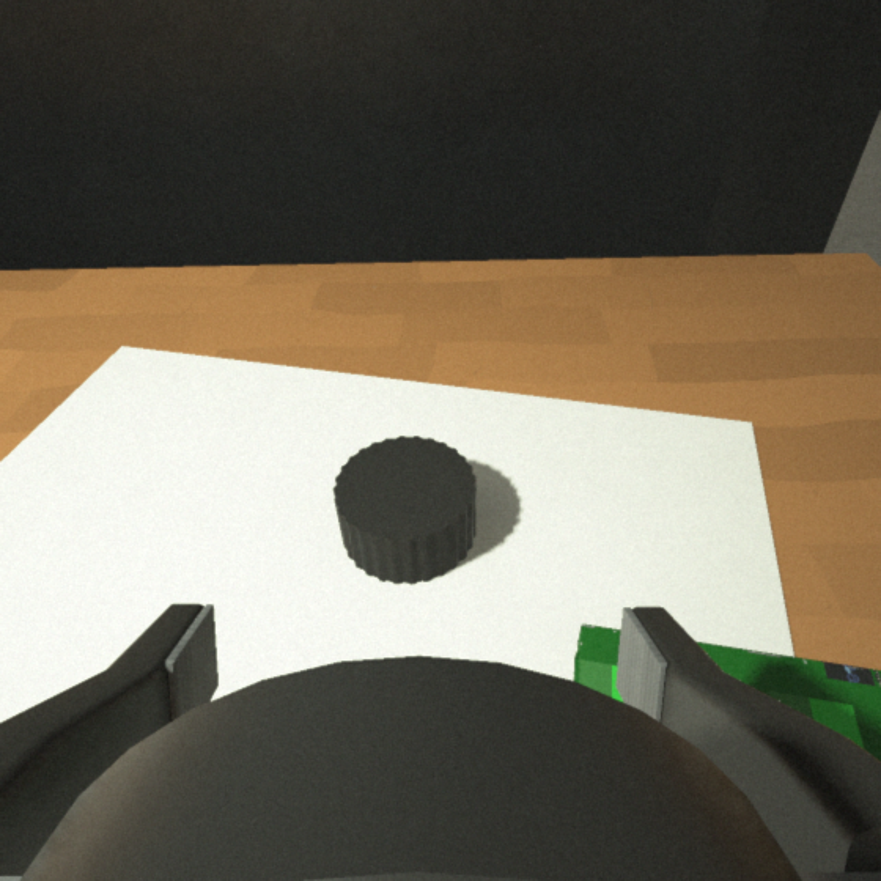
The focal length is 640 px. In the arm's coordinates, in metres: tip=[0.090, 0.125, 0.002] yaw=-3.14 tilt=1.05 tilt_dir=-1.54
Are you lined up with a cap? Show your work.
Cap: pixel (406, 508)
Going straight down, the gripper lands at: (433, 787)
Error right in the picture ≈ -0.008 m
Error up in the picture ≈ 0.083 m
Picture right, in the arm's axes = (cos(yaw), sin(yaw)) = (cos(-3.14), sin(-3.14)) = (-1.000, -0.002)
Picture up, in the arm's axes = (-sin(yaw), cos(yaw)) = (0.002, -1.000)
Move = error right * picture right + error up * picture up = -0.008 * (-1.000, -0.002) + 0.083 * (0.002, -1.000) = (0.008, -0.083) m
Goal = tip + move = (0.090, 0.125) + (0.008, -0.083) = (0.098, 0.042) m
Length of the move = sqrt(0.008^2 + (-0.083)^2) = 0.083 m
Lined up (within 0.02 m)? 0.083 >= 0.02, so no
